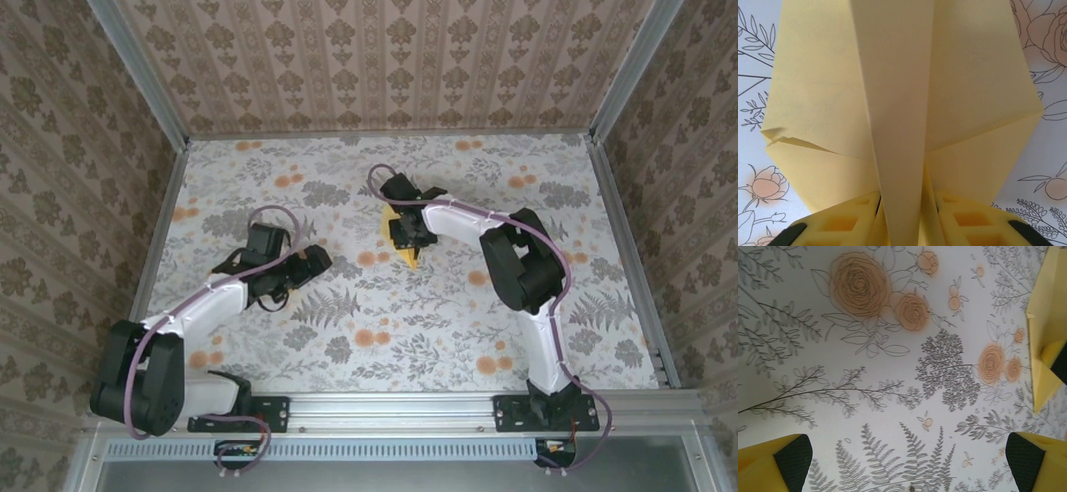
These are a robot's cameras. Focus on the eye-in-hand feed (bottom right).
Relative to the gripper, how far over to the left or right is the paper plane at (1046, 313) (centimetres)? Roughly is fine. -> right: 17 centimetres
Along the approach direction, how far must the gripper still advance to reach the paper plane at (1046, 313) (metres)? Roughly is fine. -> 0.18 metres
